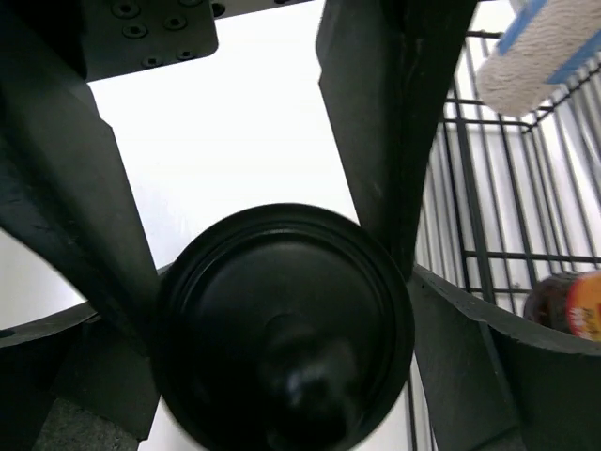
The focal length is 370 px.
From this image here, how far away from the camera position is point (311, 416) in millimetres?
69

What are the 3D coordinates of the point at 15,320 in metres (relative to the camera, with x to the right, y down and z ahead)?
(-0.273, 0.091, 0.339)

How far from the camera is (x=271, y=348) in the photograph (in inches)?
2.99

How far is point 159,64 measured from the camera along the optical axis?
10.9 centimetres

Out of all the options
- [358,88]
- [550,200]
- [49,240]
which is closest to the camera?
[49,240]

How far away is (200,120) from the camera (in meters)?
0.44

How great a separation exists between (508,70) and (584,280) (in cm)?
16.2

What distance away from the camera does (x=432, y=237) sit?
41.3 centimetres

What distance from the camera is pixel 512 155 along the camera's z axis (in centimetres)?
46.4

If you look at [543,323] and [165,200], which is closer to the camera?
[543,323]

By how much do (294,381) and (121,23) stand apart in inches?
3.57

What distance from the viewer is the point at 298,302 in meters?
0.08

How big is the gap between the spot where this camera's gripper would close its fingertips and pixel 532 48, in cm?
23.6

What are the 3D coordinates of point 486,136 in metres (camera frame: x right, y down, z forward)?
(0.229, -0.111, 0.471)

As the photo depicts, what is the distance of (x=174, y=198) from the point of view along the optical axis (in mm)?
398

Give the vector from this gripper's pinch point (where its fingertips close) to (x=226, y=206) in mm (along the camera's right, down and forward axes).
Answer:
(-83, -37, 252)

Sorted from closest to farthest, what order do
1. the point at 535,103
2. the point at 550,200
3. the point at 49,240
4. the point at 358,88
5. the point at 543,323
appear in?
the point at 49,240
the point at 358,88
the point at 543,323
the point at 535,103
the point at 550,200

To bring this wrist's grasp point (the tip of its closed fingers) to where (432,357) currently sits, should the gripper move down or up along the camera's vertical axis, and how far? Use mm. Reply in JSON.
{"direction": "down", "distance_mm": 23}

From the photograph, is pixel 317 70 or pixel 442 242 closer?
pixel 442 242

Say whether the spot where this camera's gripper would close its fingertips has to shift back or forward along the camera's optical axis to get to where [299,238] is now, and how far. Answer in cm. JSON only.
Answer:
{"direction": "back", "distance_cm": 6.2}

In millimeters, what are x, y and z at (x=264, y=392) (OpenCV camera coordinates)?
(-9, 34, 74)

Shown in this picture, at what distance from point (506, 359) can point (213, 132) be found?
41.4cm

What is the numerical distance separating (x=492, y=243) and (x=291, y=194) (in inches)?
9.30

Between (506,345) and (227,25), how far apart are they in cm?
53.1

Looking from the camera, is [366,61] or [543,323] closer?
[366,61]

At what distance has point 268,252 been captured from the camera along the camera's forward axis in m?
0.09

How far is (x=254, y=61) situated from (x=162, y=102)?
12.8cm
